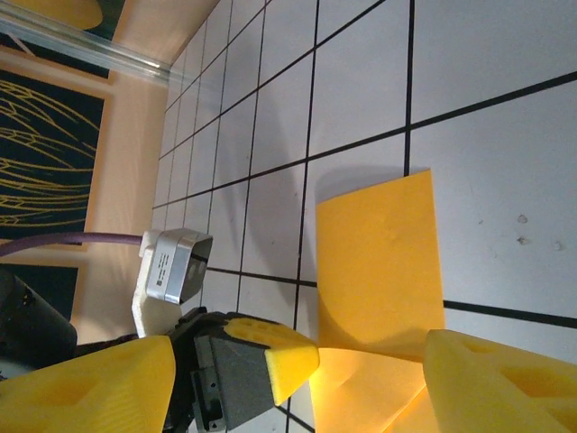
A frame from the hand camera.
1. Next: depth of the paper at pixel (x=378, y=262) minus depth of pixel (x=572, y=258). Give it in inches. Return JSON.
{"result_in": 3.2}
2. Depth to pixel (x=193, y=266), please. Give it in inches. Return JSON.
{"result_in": 8.7}
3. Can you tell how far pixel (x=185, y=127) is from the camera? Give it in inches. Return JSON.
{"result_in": 23.6}
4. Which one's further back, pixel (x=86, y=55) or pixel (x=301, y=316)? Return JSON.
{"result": "pixel (x=86, y=55)"}
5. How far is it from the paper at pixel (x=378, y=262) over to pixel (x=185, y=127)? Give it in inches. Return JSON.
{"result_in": 18.9}
